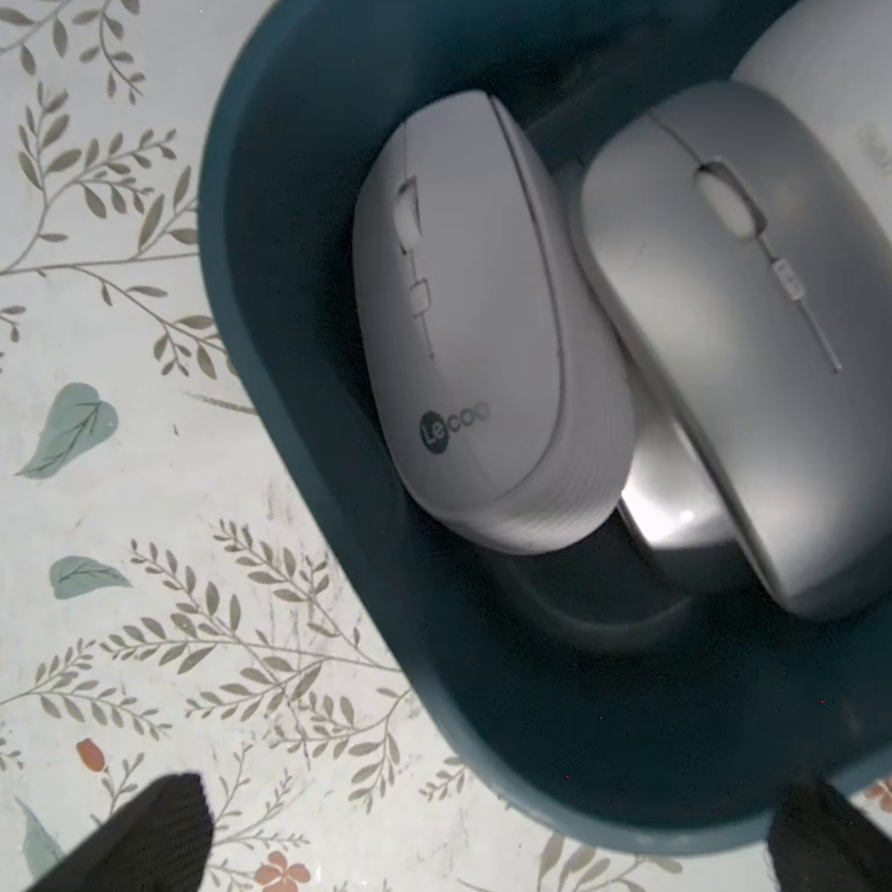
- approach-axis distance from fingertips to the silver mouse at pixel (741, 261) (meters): 0.059
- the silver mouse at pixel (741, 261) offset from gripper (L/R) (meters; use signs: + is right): 0.045
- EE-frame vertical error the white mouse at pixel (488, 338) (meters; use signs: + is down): -0.053
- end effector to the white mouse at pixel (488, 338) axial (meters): 0.056
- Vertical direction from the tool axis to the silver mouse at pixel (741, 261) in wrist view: up
